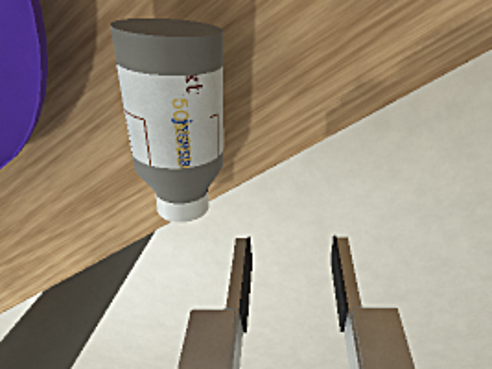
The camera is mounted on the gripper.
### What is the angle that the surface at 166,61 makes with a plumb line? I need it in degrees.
approx. 74°

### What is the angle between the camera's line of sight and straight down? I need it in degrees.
approx. 34°

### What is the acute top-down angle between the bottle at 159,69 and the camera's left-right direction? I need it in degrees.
approx. 88°

